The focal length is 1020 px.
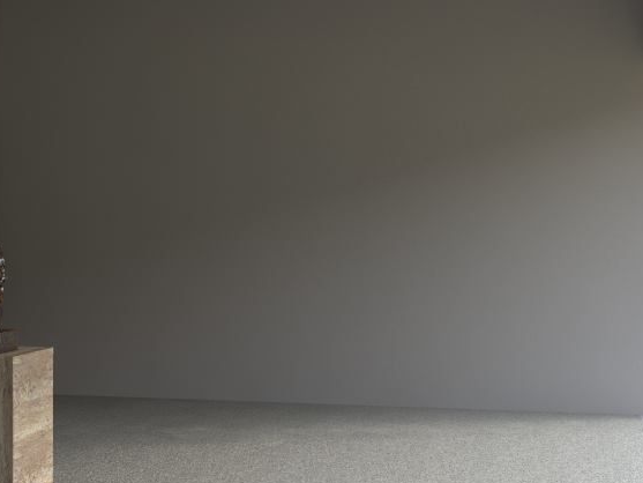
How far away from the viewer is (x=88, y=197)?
723cm

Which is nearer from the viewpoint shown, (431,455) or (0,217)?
(431,455)

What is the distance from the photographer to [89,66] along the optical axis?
7.23 m

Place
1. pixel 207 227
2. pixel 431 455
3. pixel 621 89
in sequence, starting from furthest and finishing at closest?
pixel 207 227, pixel 621 89, pixel 431 455

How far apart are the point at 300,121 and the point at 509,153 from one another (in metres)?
1.42

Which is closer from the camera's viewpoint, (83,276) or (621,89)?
(621,89)

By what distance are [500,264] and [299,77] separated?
1839 millimetres

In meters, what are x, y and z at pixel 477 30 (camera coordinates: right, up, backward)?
(1.03, 1.39, -6.81)

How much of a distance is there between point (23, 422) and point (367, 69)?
396 cm

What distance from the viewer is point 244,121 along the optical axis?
706 cm

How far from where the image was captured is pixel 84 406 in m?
6.78

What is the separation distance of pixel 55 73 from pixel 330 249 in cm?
224

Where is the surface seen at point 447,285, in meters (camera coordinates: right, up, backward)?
(0.85, -0.30, -6.84)

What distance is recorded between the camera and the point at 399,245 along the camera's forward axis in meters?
6.89

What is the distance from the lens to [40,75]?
7284 millimetres

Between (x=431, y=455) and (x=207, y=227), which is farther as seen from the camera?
(x=207, y=227)

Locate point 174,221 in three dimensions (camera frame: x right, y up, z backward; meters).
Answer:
(-1.00, 0.13, -7.14)

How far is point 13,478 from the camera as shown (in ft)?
11.8

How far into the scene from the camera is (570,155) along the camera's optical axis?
264 inches

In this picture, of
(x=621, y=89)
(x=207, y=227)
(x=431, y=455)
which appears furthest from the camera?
(x=207, y=227)

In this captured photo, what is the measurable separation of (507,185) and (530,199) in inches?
7.1

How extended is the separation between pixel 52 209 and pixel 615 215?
3839mm

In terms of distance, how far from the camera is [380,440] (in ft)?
18.7
